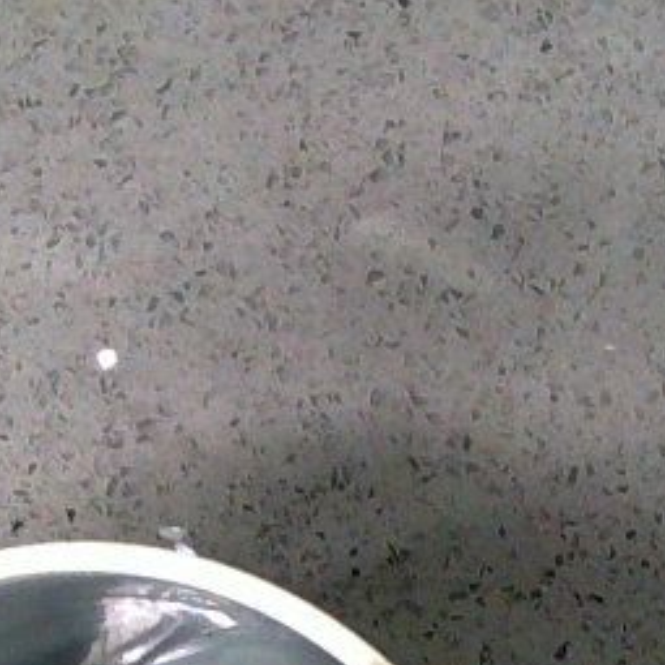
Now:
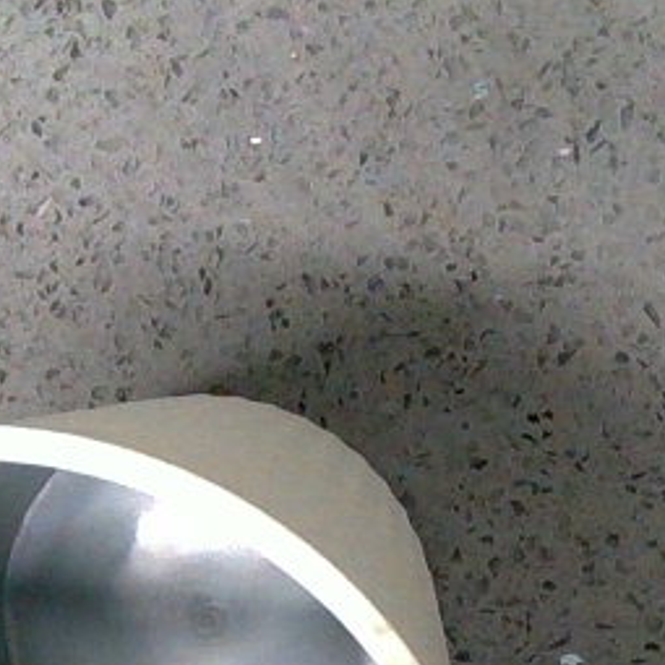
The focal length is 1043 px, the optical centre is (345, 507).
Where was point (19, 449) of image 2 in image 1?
moved
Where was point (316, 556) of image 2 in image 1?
moved
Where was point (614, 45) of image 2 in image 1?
out of view
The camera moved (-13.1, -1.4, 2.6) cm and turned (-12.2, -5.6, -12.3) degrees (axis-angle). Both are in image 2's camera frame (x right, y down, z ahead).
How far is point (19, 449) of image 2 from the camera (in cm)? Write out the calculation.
In image 1: it moved, so can't triangulate
Depth by eye ≈ 7.4 cm
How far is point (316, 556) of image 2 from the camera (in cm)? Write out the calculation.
In image 1: it moved, so can't triangulate
Depth by eye ≈ 7.5 cm
